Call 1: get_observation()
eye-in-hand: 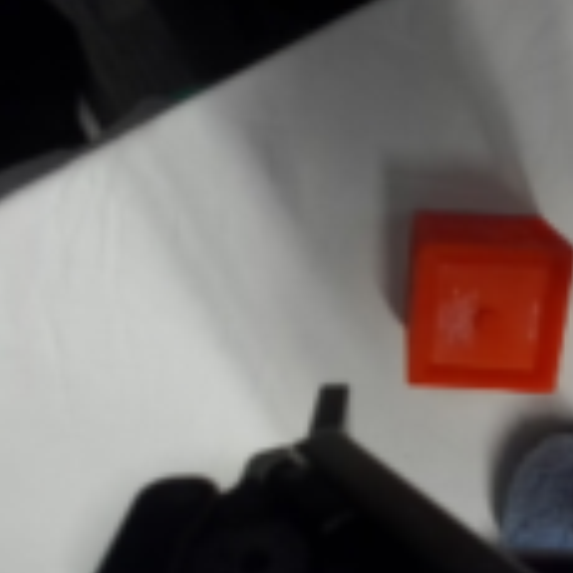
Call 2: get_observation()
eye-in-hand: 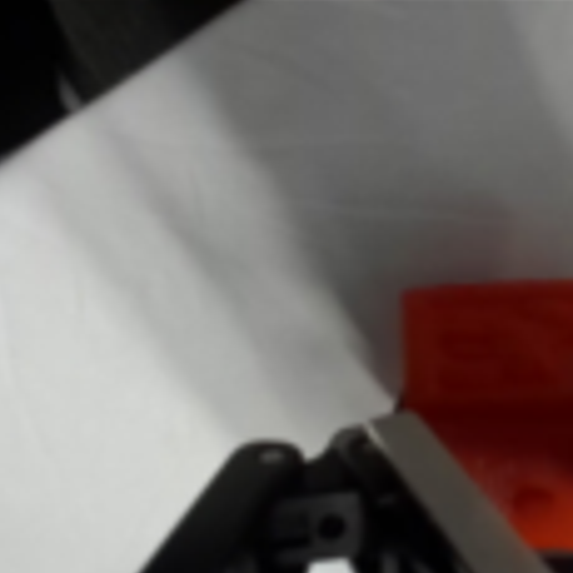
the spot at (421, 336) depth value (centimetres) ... 13.3
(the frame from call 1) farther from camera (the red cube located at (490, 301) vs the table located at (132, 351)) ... table
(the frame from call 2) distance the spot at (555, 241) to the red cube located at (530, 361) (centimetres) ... 5.8
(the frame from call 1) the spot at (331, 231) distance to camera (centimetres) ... 26.0
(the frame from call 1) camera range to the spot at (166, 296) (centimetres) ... 28.1
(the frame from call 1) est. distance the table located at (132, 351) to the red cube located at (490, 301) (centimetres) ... 16.8
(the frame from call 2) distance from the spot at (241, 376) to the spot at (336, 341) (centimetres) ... 3.3
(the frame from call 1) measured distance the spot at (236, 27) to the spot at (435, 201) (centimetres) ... 106.9
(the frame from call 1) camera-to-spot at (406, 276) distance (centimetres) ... 25.9
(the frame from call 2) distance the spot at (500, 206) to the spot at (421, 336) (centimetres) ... 5.3
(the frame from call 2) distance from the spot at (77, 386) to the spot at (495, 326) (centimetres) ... 14.0
